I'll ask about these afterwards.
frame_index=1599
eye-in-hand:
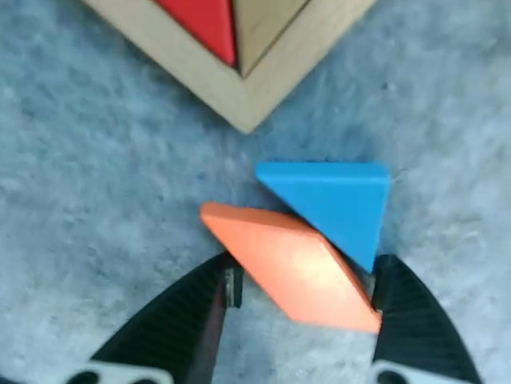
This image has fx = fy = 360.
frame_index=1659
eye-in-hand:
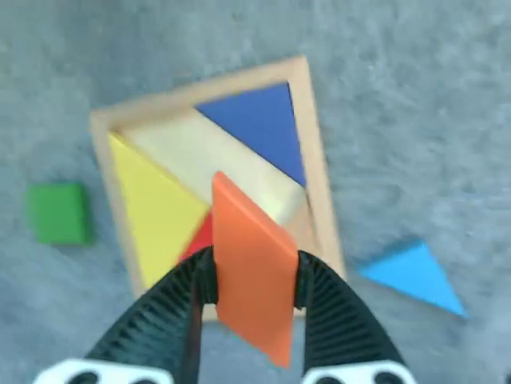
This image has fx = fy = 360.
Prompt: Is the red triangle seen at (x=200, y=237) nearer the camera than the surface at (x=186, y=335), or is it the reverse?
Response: the surface at (x=186, y=335)

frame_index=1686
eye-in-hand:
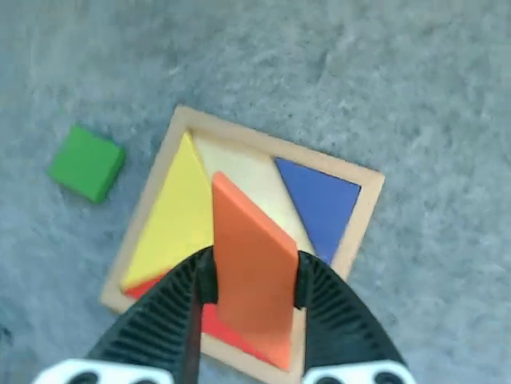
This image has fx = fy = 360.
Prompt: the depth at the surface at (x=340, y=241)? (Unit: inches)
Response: 7.3 in

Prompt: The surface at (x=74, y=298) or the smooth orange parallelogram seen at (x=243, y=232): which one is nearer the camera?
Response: the smooth orange parallelogram seen at (x=243, y=232)

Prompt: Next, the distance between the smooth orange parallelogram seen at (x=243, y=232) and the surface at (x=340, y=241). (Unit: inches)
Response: 3.4 in

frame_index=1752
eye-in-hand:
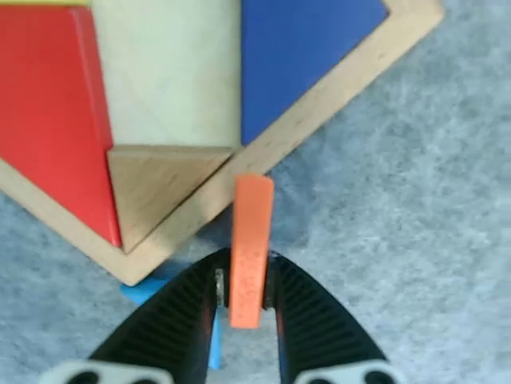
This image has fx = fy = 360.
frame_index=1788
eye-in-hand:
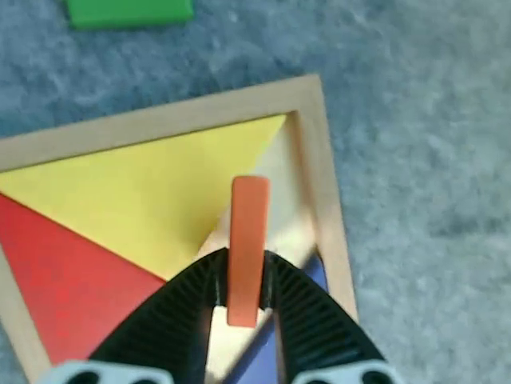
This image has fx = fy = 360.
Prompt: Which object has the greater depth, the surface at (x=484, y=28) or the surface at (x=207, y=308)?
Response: the surface at (x=484, y=28)

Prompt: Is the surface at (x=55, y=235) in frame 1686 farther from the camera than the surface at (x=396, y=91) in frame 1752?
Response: yes

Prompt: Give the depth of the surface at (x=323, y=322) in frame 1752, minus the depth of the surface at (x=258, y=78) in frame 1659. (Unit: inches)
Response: -3.1 in

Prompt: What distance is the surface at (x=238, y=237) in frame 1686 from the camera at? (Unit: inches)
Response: 4.5 in

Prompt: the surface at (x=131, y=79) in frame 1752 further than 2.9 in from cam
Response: yes

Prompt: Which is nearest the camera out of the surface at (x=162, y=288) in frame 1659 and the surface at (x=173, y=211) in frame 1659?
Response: the surface at (x=162, y=288) in frame 1659

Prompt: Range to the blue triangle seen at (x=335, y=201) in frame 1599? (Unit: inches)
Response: 3.7 in

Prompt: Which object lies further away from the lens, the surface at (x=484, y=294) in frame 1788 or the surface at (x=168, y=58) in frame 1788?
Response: the surface at (x=484, y=294) in frame 1788

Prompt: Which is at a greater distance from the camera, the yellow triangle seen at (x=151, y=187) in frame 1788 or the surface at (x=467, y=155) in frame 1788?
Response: the surface at (x=467, y=155) in frame 1788

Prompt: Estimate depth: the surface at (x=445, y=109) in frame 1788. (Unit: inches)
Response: 5.4 in

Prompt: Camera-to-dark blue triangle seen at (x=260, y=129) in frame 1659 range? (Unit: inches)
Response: 6.8 in

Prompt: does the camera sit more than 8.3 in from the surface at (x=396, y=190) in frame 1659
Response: no

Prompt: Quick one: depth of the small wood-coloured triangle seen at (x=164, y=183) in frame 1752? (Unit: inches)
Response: 4.1 in

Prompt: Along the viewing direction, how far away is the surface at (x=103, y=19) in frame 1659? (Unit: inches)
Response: 7.7 in

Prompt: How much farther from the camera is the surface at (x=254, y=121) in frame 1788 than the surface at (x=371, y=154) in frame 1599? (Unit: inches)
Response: 0.8 in

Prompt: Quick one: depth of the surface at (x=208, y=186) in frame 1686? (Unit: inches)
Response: 7.9 in

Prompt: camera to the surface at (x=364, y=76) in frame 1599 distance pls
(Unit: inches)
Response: 3.4 in

